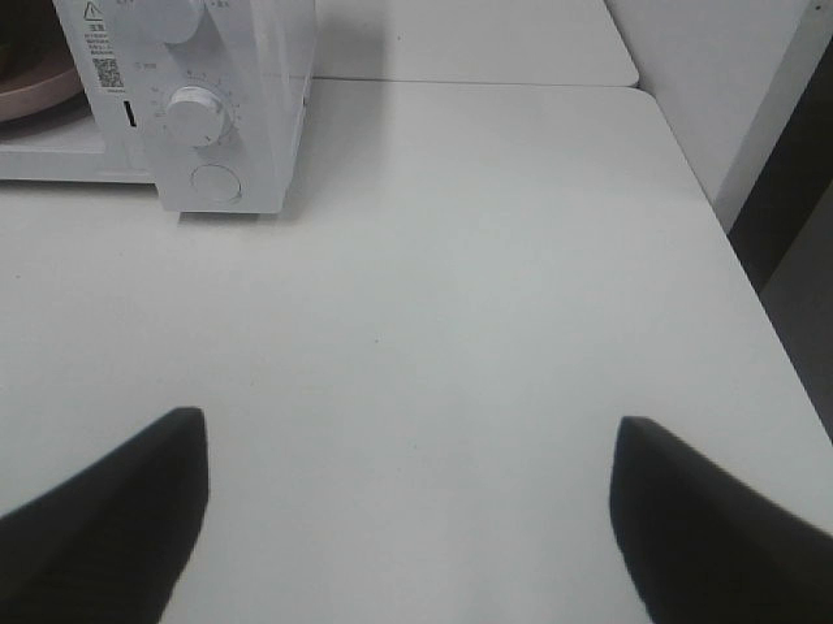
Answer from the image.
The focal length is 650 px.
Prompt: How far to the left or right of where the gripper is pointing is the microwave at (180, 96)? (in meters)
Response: Left by 0.149 meters

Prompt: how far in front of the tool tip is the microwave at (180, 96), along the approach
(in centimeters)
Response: Approximately 35.1 centimeters

